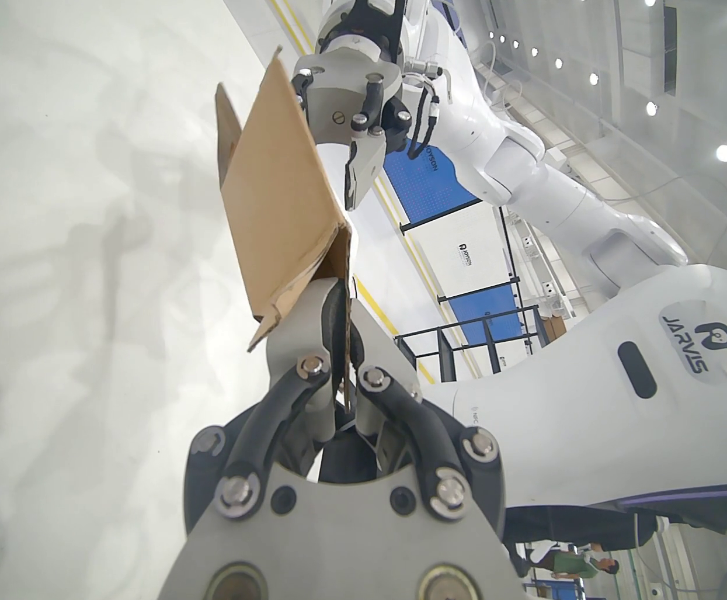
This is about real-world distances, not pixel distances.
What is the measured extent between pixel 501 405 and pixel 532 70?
23.995 ft

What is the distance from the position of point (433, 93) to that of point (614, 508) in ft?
1.68

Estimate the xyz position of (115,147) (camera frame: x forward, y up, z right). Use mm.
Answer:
(236, 144, -232)

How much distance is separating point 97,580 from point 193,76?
0.53m

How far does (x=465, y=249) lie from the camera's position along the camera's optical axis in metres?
3.59

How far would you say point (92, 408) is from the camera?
0.18m

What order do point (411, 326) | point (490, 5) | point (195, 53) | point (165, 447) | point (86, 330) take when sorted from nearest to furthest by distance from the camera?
point (86, 330) < point (165, 447) < point (195, 53) < point (411, 326) < point (490, 5)

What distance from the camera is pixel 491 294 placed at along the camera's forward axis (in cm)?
372.9

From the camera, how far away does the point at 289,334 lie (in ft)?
0.32

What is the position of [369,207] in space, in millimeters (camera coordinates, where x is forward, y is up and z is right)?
(2807, 921, 63)

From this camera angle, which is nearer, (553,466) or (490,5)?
(553,466)

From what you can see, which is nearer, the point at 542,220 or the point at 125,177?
the point at 125,177

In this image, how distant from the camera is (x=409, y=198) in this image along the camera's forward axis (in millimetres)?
3305

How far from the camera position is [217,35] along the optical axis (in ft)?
1.33

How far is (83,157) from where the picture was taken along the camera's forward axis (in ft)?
0.69

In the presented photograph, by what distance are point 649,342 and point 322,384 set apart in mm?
403

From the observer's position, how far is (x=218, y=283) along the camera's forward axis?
0.31m

